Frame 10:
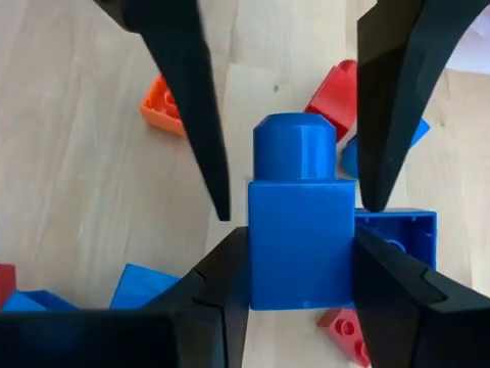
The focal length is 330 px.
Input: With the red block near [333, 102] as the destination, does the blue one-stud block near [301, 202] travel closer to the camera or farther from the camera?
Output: farther
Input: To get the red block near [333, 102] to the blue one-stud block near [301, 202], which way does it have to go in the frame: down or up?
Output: down
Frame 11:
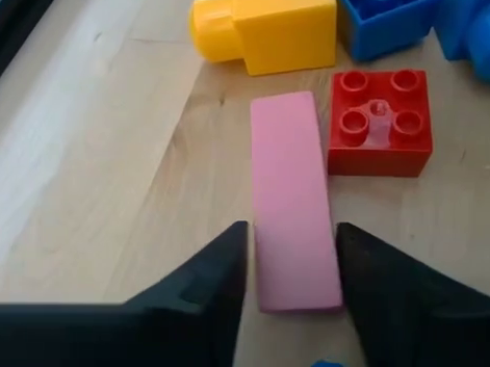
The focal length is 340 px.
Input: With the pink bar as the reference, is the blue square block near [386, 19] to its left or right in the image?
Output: right
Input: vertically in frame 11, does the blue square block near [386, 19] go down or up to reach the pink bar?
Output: down
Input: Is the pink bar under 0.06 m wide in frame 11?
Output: yes
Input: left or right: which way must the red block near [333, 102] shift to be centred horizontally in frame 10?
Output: left
